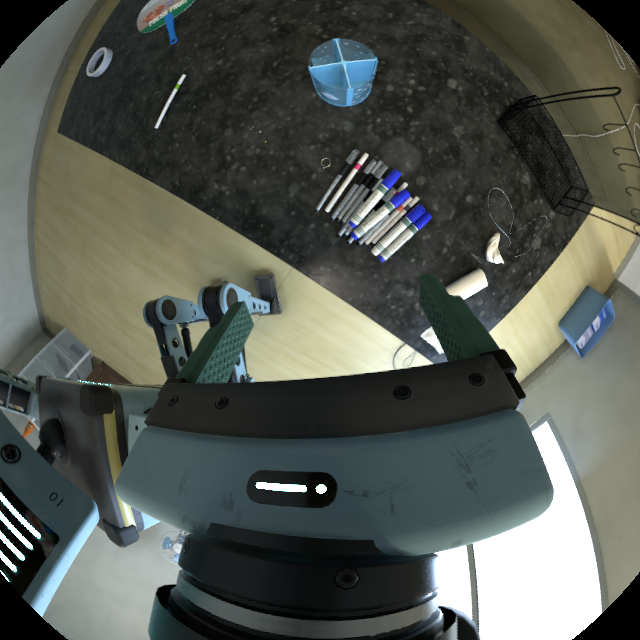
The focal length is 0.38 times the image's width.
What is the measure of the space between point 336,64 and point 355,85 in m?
0.098

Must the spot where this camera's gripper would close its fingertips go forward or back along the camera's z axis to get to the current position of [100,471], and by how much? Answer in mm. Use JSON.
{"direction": "forward", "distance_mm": 31}

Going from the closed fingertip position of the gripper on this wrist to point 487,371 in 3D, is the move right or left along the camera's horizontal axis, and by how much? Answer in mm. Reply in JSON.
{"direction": "right", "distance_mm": 38}

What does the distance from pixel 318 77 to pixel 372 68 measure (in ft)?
0.299

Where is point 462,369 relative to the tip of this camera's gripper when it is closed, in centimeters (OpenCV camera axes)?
(3.1, 2.5, -9.4)

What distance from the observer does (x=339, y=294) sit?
544mm

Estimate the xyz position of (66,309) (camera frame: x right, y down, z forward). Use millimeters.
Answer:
(-2136, -88, 1275)

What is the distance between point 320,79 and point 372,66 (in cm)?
9.2

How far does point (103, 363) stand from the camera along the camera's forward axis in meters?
1.529

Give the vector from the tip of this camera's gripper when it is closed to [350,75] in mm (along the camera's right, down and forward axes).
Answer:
(45, -404, 115)

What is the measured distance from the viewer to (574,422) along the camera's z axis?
0.759 metres

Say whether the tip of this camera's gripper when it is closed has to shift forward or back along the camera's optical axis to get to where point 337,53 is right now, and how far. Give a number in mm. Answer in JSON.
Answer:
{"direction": "forward", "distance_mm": 78}

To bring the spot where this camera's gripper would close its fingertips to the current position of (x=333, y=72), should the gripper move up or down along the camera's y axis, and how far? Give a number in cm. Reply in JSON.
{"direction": "up", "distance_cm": 38.7}

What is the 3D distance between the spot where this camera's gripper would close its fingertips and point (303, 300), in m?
0.928

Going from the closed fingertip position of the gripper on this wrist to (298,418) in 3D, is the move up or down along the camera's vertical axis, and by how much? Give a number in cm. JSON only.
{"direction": "down", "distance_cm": 3.6}

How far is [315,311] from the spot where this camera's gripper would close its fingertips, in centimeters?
94.7

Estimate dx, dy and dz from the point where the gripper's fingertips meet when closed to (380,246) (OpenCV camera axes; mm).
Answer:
(112, -133, 308)

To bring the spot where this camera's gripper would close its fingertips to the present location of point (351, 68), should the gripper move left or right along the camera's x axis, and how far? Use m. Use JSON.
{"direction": "right", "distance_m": 0.043}

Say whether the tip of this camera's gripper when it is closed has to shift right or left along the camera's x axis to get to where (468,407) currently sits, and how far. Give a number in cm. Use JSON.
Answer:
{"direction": "right", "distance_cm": 2.8}

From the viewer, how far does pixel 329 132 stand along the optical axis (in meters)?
0.362
